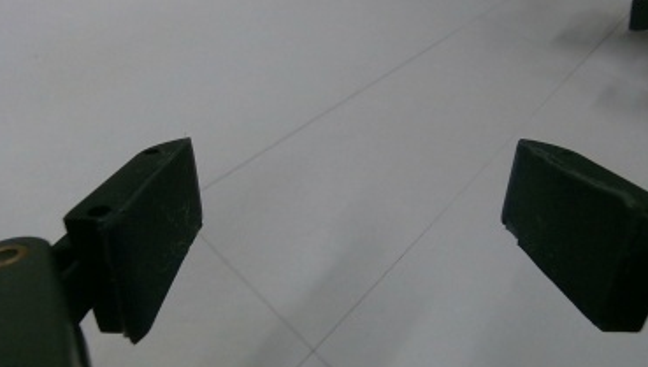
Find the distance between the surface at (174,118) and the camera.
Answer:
approx. 22.2cm
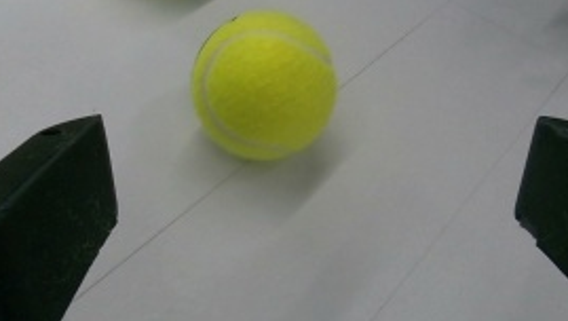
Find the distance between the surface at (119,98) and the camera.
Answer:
approx. 25.0cm
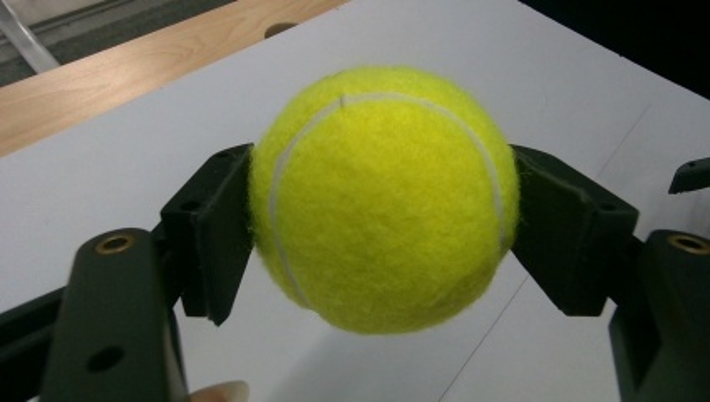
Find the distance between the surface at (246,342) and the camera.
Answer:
approx. 19.7cm
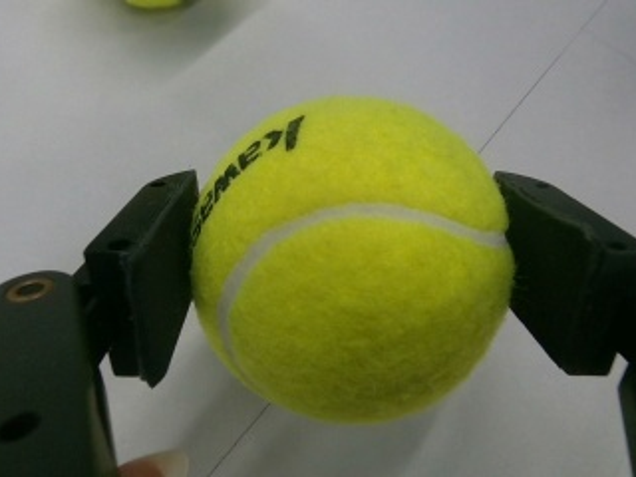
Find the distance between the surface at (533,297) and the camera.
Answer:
approx. 9.3cm
